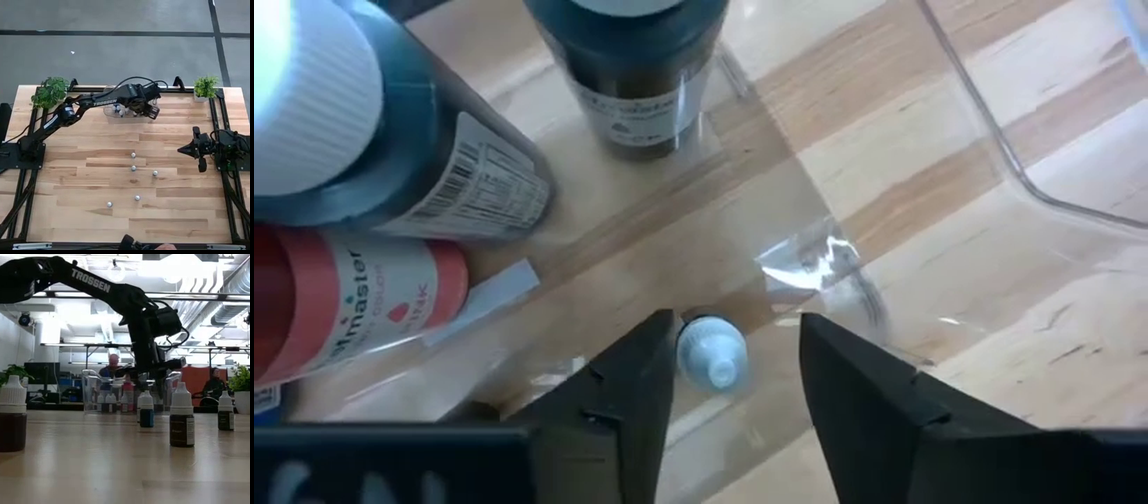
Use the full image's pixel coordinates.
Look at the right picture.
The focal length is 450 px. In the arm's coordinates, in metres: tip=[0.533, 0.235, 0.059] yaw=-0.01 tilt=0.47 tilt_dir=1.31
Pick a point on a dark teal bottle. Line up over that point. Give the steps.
Dark teal bottle: pixel (631, 70)
Going straight down, the gripper lands at: (722, 327)
Gap right in the picture ≈ -0.026 m
Gap up in the picture ≈ 0.049 m
Picture right, in the arm's axes = (cos(yaw), sin(yaw)) = (cos(-0.01), sin(-0.01)) = (1.000, -0.010)
Picture up, in the arm's axes = (-sin(yaw), cos(yaw)) = (0.010, 1.000)
Move = gap right × picture right + gap up × picture up = -0.026 × (1.000, -0.010) + 0.049 × (0.010, 1.000) = (-0.026, 0.049) m
Goal = tip + move = (0.533, 0.235) + (-0.026, 0.049) = (0.507, 0.284) m
Length of the move = √((-0.026)² + 0.049²) = 0.055 m
Lined up before moving (within 0.02 m)? 0.055 ≥ 0.02, so no
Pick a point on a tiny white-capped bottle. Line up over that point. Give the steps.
Tiny white-capped bottle: pixel (712, 349)
Going straight down, the gripper lands at: (722, 327)
Gap right in the picture ≈ -0.009 m
Gap up in the picture ≈ -0.002 m
Picture right, in the arm's axes = (cos(yaw), sin(yaw)) = (cos(-0.01), sin(-0.01)) = (1.000, -0.010)
Picture up, in the arm's axes = (-sin(yaw), cos(yaw)) = (0.010, 1.000)
Move = gap right × picture right + gap up × picture up = -0.009 × (1.000, -0.010) + (-0.002) × (0.010, 1.000) = (-0.009, -0.002) m
Goal = tip + move = (0.533, 0.235) + (-0.009, -0.002) = (0.524, 0.233) m
Length of the move = √((-0.009)² + (-0.002)²) = 0.009 m
Lined up before moving (within 0.02 m)? 0.009 < 0.02, so yes
